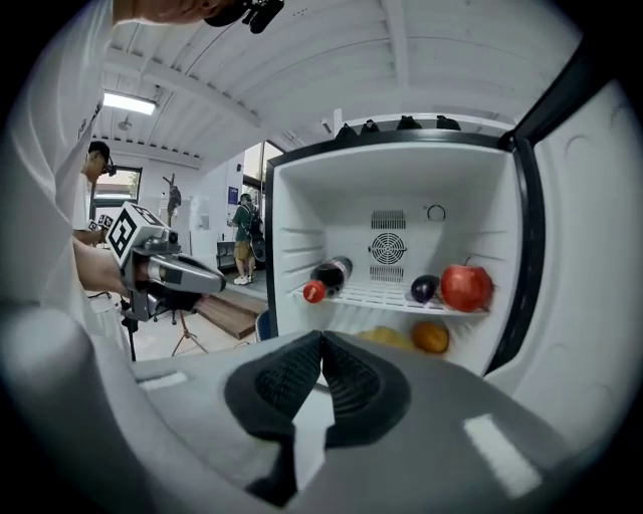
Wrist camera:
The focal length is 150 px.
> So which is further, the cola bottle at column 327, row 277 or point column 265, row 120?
point column 265, row 120
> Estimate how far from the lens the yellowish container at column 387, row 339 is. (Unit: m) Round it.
0.33m
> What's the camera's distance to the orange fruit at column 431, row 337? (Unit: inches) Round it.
12in
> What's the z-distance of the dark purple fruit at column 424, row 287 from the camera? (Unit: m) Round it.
0.22m
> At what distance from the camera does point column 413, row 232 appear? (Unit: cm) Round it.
35cm
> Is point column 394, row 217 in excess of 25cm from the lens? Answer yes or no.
yes
